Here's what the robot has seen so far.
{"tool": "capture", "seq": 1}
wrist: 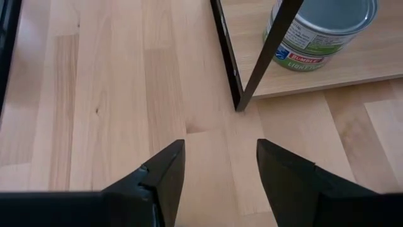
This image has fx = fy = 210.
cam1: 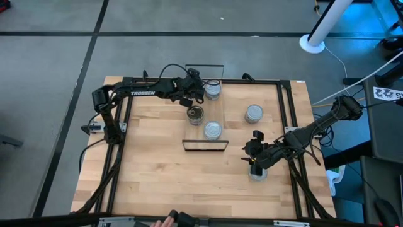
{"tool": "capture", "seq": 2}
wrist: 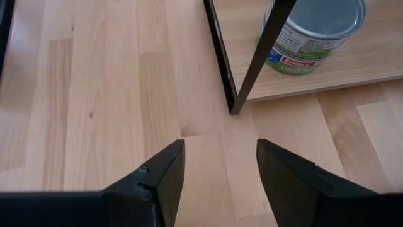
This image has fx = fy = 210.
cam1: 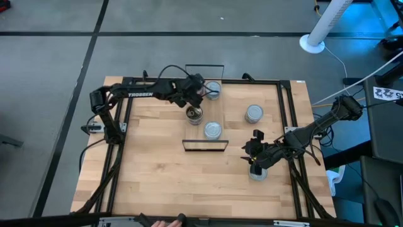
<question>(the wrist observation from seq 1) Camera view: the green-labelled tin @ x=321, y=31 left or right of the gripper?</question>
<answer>right</answer>
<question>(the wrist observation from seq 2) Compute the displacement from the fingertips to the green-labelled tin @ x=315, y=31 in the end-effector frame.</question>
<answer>9.1 cm to the right, 5.9 cm up and 9.9 cm forward</answer>
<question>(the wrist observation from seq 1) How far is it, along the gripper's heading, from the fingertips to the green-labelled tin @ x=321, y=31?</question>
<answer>9.4 cm</answer>
